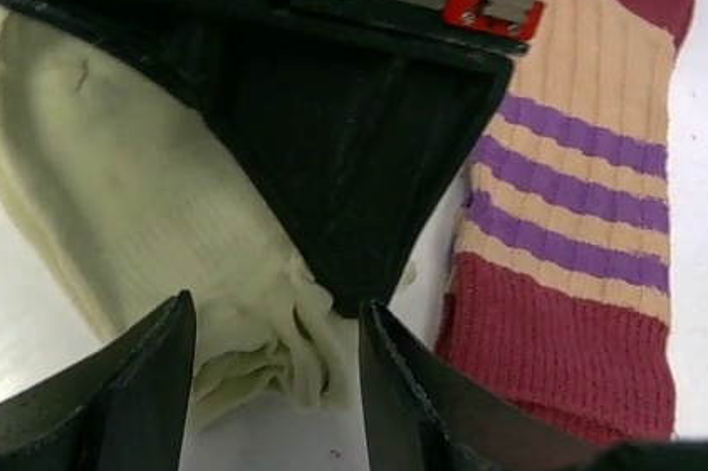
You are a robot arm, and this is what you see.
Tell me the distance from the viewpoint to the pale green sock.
7.0 inches
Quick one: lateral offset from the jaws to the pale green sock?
1.6 inches left
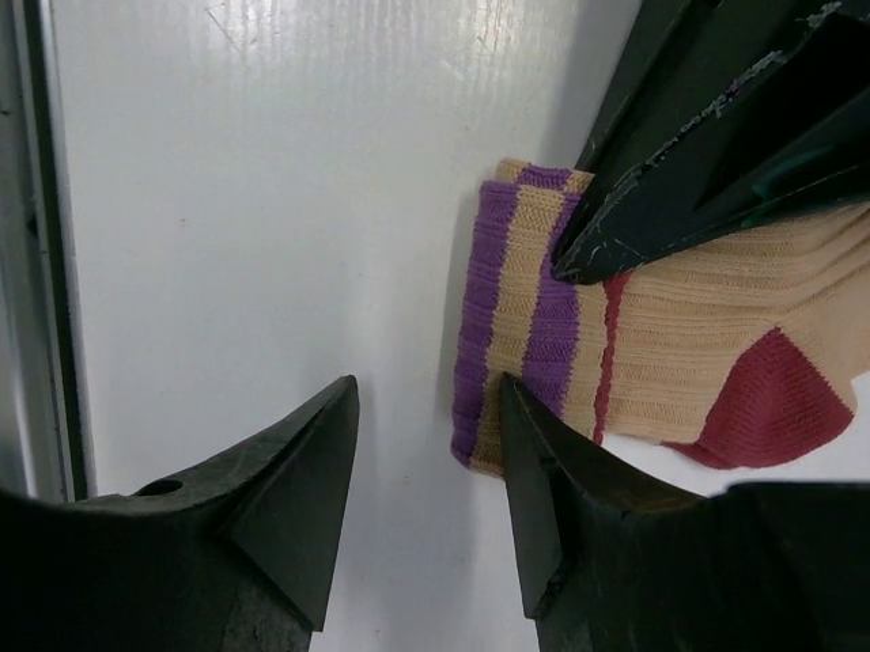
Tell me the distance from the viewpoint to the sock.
6.4 inches
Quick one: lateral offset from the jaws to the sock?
3.6 inches right
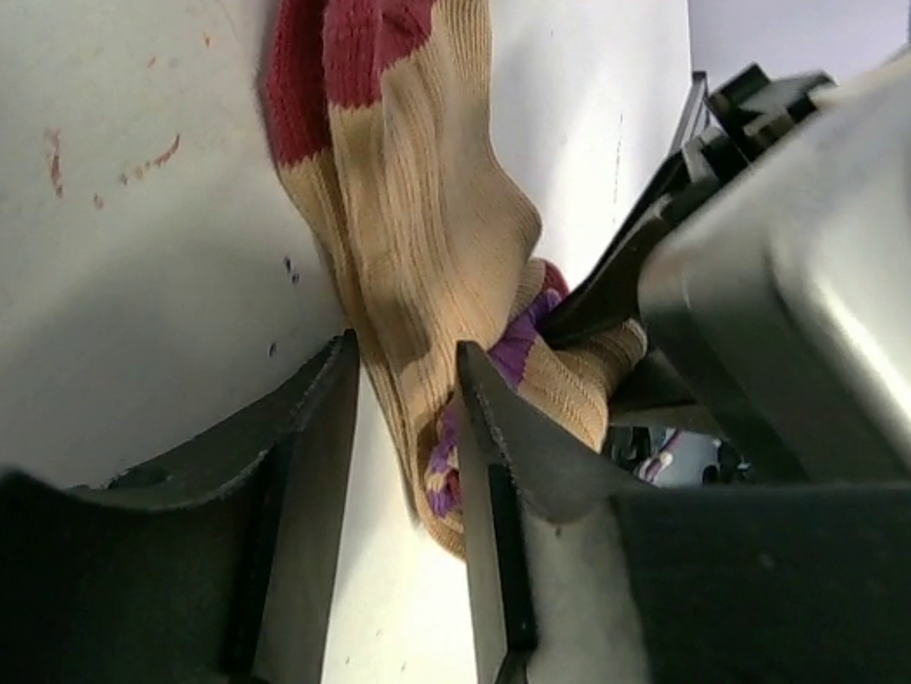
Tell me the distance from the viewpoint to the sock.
6.0 inches
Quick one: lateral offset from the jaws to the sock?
0.2 inches right
